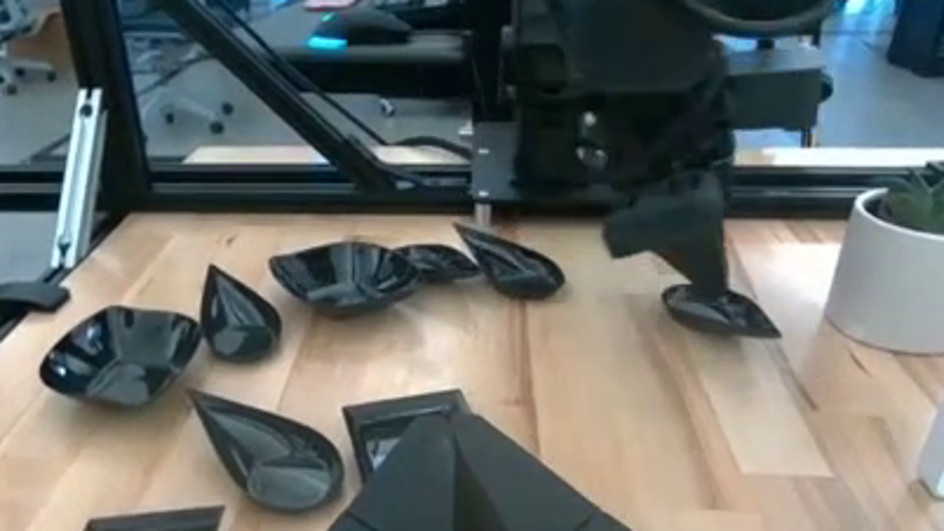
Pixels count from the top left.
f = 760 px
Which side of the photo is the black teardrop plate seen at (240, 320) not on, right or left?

right

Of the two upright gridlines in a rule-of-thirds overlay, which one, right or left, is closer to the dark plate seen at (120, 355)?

left

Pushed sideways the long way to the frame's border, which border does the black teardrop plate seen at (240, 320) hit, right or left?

right

